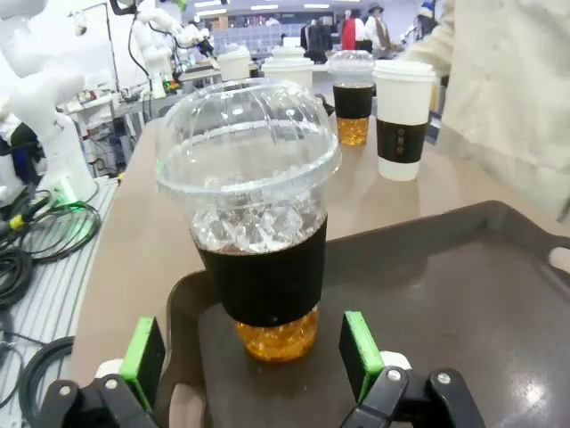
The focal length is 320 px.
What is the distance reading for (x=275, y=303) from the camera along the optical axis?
0.543 feet

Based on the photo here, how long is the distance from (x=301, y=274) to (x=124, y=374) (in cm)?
9.9

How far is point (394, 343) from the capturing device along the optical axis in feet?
0.730

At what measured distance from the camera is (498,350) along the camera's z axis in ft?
0.650

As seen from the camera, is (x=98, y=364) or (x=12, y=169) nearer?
(x=98, y=364)

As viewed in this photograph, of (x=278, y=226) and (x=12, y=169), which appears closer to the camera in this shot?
(x=278, y=226)

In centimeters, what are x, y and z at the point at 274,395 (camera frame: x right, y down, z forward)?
(-0.7, 11.6, 19.5)

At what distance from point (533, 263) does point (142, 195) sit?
1.775ft

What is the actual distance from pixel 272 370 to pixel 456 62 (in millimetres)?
689

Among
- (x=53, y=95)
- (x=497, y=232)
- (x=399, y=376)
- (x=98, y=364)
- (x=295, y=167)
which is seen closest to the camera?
(x=399, y=376)

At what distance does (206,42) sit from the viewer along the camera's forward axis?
7.528ft

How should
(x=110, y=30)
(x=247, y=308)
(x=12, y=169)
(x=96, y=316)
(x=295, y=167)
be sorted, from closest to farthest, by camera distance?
1. (x=295, y=167)
2. (x=247, y=308)
3. (x=96, y=316)
4. (x=110, y=30)
5. (x=12, y=169)

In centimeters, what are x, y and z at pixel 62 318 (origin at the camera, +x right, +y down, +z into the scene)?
(-38.0, 16.5, 44.0)

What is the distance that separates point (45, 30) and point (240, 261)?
329.6cm

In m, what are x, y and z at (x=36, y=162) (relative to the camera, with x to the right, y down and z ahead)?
(-2.548, -0.607, 2.565)

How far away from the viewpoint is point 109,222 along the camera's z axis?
0.416 m

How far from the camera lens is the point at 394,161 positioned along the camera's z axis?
44.1cm

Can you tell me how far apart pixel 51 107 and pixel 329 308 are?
820 mm

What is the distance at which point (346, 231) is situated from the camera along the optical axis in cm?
35.7

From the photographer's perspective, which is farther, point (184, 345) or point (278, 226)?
point (184, 345)

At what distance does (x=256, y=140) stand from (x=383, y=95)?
0.336 metres

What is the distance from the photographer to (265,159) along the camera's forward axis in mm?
129

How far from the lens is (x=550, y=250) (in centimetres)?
26.4
